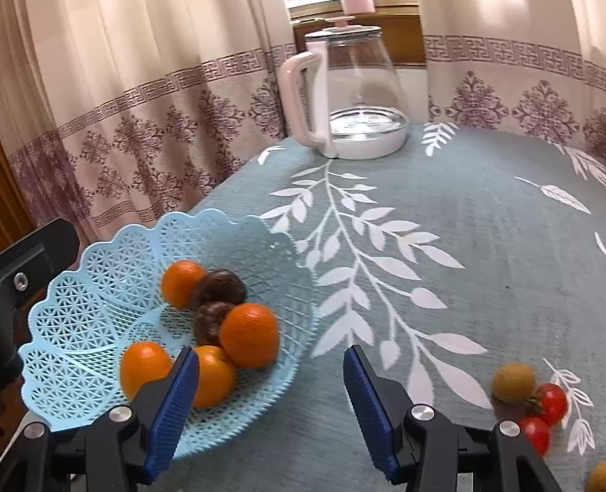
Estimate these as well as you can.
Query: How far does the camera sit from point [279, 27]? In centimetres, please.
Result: 54.1 cm.
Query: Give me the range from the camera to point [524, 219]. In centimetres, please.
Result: 27.1 cm.
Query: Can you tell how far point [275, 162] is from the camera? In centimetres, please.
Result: 44.7 cm.
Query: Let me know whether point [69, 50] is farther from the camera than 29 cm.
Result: Yep.
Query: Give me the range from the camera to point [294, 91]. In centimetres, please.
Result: 36.3 cm.
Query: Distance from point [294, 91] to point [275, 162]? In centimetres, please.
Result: 11.6 cm.
